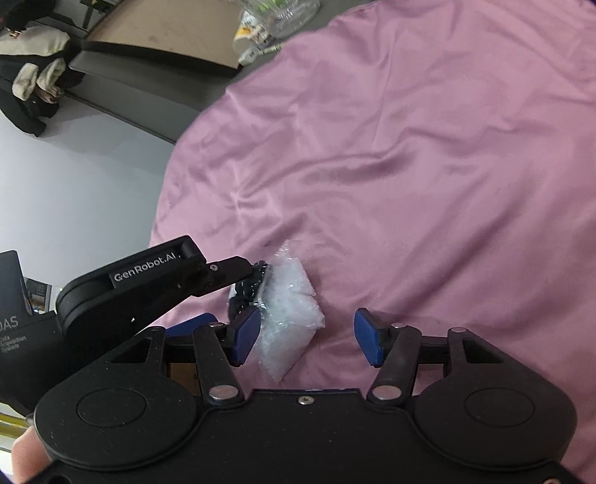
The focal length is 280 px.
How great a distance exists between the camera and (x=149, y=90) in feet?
1.549

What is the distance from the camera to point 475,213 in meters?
0.124

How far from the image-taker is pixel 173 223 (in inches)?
15.60

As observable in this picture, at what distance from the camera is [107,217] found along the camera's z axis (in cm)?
114.9

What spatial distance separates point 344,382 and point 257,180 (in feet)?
0.658

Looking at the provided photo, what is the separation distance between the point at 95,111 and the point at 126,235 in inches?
28.57

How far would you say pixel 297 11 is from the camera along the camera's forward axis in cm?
37.0

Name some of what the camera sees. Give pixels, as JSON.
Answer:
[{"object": "clear crinkly plastic bag", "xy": [288, 309]}]

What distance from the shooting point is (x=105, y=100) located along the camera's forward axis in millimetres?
1015

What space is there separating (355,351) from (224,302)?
0.502 feet

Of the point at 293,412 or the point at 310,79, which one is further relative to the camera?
the point at 310,79

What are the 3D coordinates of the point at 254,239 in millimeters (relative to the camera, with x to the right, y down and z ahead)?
(-45, -4, 246)

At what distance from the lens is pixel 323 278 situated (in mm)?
187

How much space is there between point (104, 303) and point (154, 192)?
4.928 ft

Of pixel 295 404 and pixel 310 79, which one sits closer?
pixel 295 404

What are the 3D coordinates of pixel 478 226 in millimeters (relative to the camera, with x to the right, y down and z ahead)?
(88, -9, 122)

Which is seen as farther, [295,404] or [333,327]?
[333,327]

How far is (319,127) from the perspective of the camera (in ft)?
0.749
